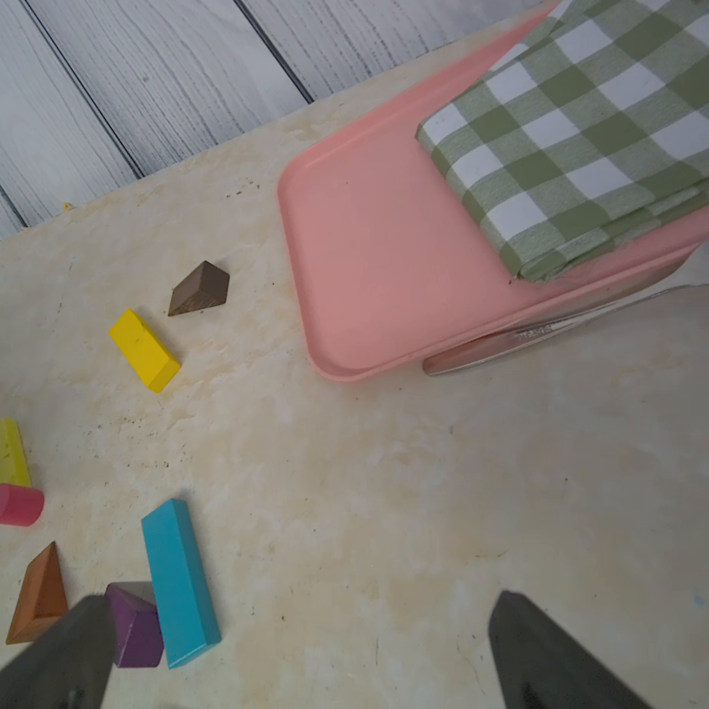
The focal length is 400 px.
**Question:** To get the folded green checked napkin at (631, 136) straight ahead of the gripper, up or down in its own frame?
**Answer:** up

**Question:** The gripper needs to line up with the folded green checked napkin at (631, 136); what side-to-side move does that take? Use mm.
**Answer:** right 182

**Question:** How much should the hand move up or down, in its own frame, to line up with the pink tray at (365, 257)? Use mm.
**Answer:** up 30

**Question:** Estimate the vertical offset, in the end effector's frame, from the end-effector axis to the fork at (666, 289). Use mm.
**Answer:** up 35

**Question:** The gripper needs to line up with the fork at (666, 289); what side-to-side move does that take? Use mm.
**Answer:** right 181

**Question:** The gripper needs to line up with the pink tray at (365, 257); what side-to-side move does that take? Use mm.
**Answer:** right 42

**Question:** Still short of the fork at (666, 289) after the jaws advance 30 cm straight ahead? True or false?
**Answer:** False

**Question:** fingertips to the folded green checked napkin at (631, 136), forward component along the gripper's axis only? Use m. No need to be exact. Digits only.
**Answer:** 0.20

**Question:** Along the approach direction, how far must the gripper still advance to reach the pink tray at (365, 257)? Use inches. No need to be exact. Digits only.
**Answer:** 9

